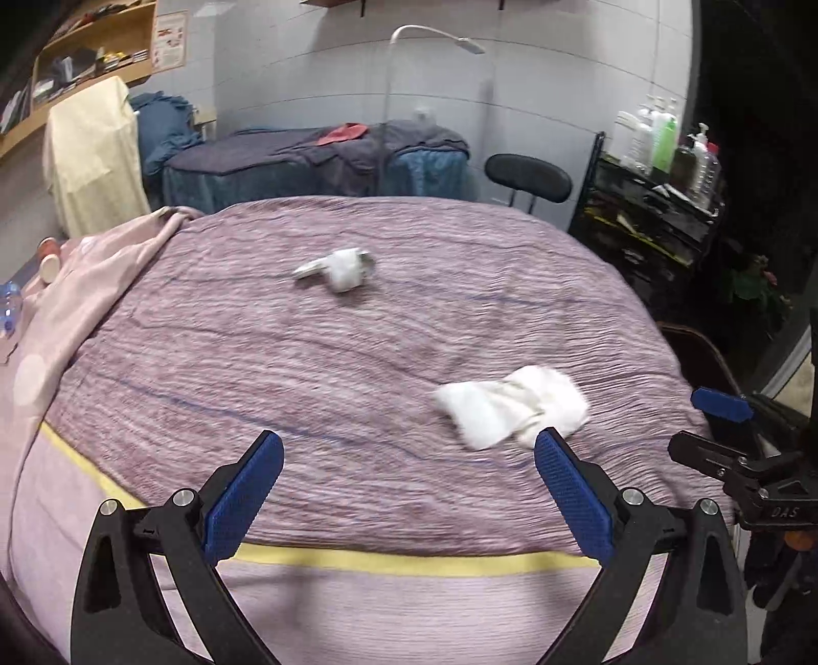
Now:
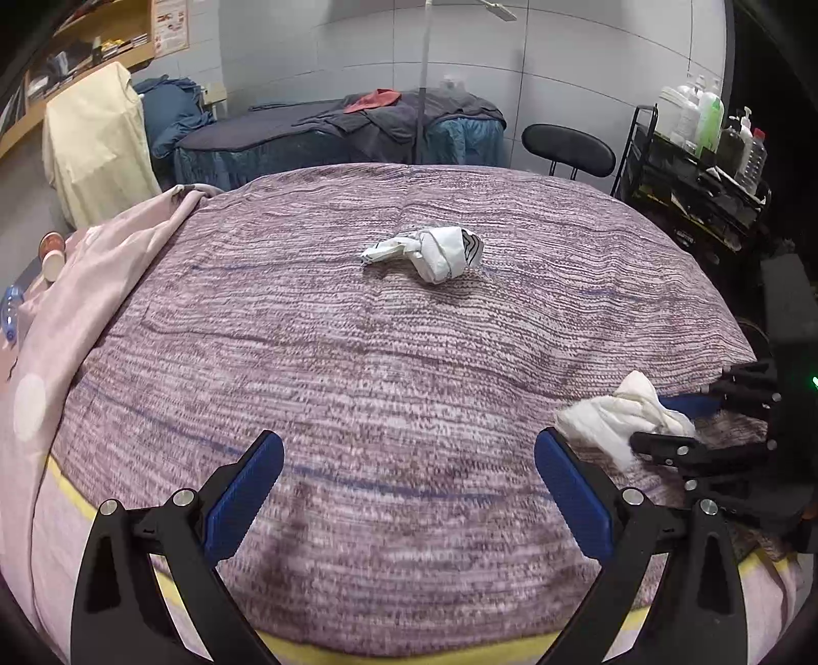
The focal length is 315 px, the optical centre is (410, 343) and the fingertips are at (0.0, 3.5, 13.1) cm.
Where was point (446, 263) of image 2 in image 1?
[345, 276]
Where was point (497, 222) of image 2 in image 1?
[409, 244]
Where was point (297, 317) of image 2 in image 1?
[242, 316]
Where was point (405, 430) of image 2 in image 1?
[296, 388]
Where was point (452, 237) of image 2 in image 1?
[350, 256]
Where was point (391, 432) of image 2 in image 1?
[286, 389]
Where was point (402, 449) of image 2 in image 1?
[291, 400]
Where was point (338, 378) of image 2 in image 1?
[260, 355]
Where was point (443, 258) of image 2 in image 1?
[343, 272]
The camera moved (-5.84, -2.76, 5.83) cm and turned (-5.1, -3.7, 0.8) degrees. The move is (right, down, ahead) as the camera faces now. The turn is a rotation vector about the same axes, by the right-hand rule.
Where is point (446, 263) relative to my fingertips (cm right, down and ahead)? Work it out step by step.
Match in image 1: (345, 276)
Lens distortion: small
With the camera's turn undone = (345, 276) rotated by (5.1, 3.7, -0.8) degrees = (364, 248)
Disparity in x = 364 - 446 = -82 px
Pixels from centre = 364 - 410 = -46 px
Depth = (focal length * move right - pixels from centre * move ahead) / disparity = (315 * (-5.84) - (-46) * 5.83) / (-82) = (-1839.6 - (-268.18)) / (-82) = -1571.42 / (-82) = 19.2 cm
Right of the camera: about 2.2 cm
Down from the camera: about -5.0 cm
From the fingertips = (right, down, depth) - fingertips = (2.2, -5.0, 19.2) - (0.0, 3.5, 13.1) = (2.2, -8.5, 6.1) cm
Is that point where the fingertips would close? no
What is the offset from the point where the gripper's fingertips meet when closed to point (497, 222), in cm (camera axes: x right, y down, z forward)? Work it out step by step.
Match in image 1: (409, 244)
Lens distortion: too large to triangulate
Depth: about 25.7 cm
Right of the camera: about 7.7 cm
Down from the camera: about -10.7 cm
From the fingertips = (right, down, depth) - fingertips = (7.7, -10.7, 25.7) - (0.0, 3.5, 13.1) = (7.7, -14.2, 12.6) cm
Is that point where the fingertips would close? no
